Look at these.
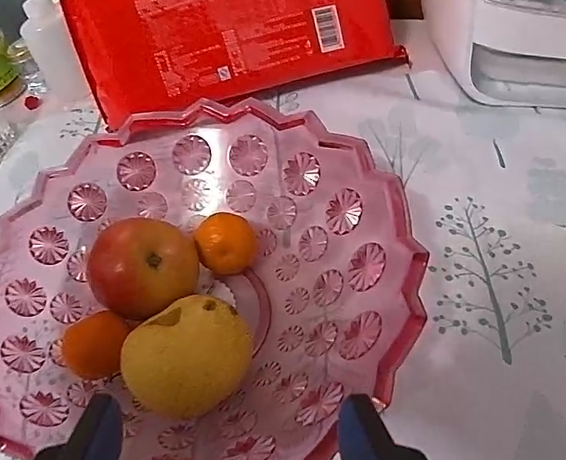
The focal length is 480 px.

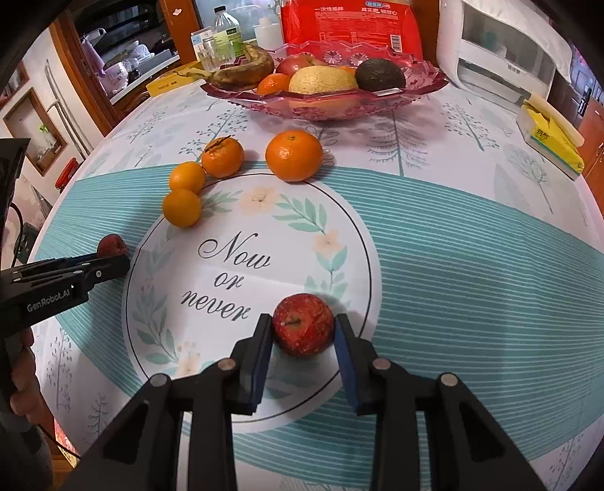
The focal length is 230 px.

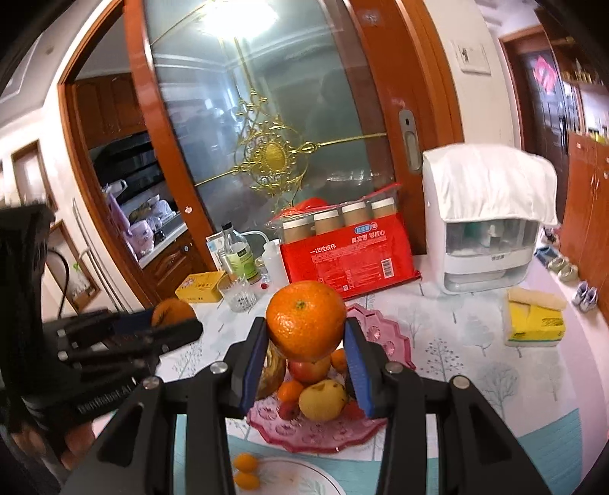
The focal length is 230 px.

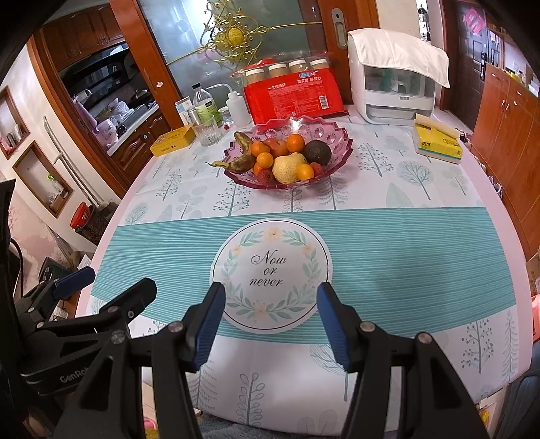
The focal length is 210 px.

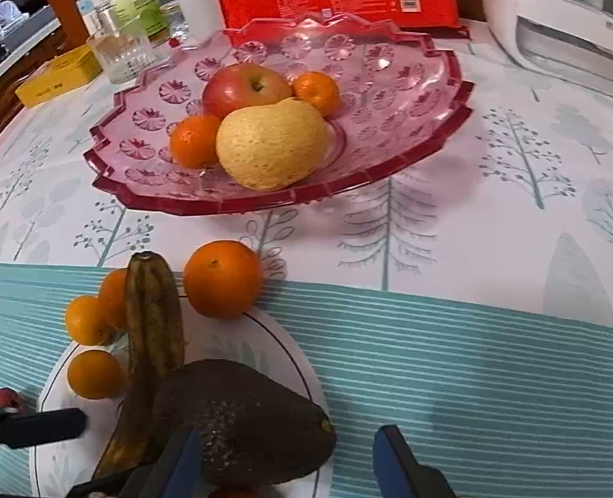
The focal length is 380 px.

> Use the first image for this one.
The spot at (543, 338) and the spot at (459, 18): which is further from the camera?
the spot at (459, 18)
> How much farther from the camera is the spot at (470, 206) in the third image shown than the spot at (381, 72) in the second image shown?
0.131 meters
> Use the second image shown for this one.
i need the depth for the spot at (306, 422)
about 0.105 meters
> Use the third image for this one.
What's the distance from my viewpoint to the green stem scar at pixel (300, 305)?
about 0.111 meters
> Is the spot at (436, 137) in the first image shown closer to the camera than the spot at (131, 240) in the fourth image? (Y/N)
Y
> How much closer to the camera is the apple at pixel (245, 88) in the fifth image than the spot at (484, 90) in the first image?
0.127 meters
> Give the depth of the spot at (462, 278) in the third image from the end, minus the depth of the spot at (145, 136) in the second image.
0.119 meters
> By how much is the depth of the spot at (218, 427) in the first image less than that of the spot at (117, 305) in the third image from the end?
0.964 meters
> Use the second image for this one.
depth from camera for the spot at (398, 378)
about 0.067 meters
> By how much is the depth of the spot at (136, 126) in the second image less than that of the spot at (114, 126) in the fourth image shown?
0.757 meters
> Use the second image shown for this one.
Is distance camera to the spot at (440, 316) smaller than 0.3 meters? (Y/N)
Y
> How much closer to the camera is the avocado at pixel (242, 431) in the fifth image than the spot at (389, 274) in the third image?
0.352 meters
